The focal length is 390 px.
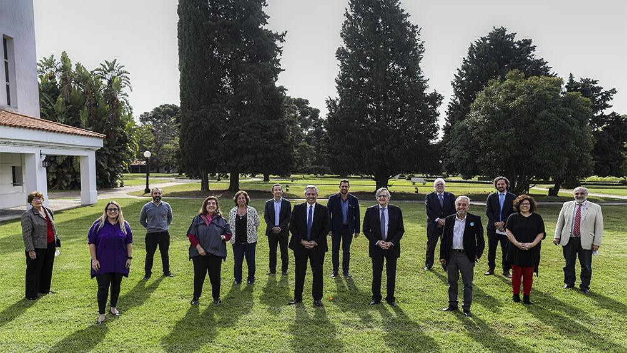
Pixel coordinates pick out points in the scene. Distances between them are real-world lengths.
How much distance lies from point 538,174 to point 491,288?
16.6 meters

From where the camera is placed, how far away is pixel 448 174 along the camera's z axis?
28422mm

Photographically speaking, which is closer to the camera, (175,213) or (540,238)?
(540,238)

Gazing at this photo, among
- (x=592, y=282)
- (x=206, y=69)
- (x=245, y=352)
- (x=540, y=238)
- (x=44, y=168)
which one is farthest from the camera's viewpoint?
(x=206, y=69)

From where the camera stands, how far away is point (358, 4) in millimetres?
28281

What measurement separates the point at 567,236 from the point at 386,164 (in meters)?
19.9

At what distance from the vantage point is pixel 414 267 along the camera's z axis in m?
8.39

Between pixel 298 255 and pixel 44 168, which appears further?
pixel 44 168

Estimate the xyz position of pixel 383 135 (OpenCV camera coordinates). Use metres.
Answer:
(4.88, -2.86, 27.02)

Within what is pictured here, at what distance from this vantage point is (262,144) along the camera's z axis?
25797 mm

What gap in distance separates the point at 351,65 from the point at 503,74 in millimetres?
10523

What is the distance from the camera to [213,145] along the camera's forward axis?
27.1 metres

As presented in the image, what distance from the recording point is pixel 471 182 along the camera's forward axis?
4969cm

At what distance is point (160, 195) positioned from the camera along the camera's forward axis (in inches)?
287

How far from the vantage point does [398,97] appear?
91.1 feet

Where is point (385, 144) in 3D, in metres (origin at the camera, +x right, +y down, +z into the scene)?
(4.95, -2.23, 26.72)

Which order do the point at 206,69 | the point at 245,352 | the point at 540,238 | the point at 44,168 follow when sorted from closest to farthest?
the point at 245,352
the point at 540,238
the point at 44,168
the point at 206,69

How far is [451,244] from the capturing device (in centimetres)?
560

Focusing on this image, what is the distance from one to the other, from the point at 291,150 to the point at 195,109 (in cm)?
718

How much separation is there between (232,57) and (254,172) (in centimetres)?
818

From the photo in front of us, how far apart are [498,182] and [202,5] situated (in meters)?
24.9

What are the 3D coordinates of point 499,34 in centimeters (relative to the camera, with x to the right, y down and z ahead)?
(1336, -1021, 2791)

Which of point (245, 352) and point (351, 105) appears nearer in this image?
point (245, 352)
